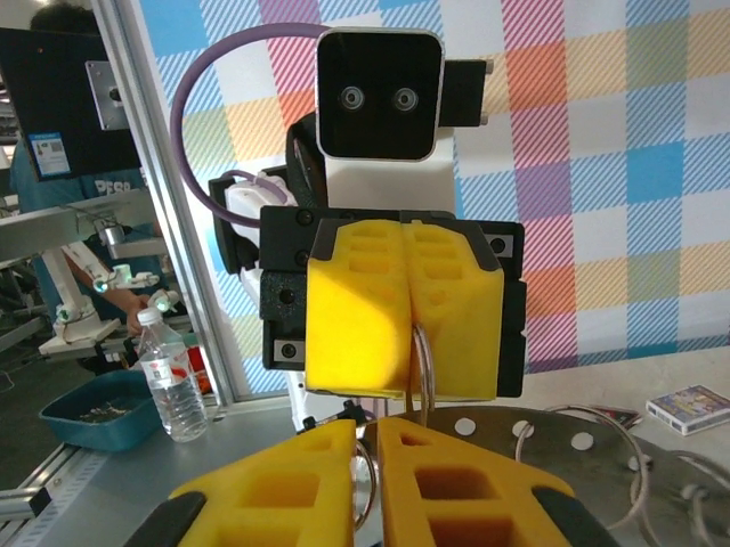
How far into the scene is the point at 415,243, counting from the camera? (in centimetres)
Looks like 12.8 centimetres.
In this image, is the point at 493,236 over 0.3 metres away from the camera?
No.
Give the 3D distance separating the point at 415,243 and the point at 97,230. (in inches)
Roughly 38.0 inches in a straight line.
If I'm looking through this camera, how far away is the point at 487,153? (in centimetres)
I'd say 70.4 centimetres.
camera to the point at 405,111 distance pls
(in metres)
Depth: 0.153 metres.
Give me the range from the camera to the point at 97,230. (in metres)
Depth: 0.915 metres.
